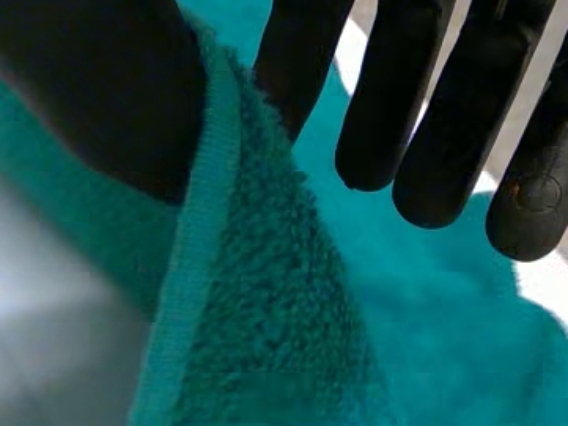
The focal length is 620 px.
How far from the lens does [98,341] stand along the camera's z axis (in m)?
0.193

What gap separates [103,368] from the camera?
0.614ft

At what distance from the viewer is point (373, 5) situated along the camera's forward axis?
2.276 feet

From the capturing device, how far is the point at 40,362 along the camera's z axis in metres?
0.176

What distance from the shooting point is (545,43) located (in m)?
0.589

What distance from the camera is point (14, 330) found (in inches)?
7.04

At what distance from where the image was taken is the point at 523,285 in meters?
0.463

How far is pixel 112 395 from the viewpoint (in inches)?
7.20

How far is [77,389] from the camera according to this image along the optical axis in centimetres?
17.8
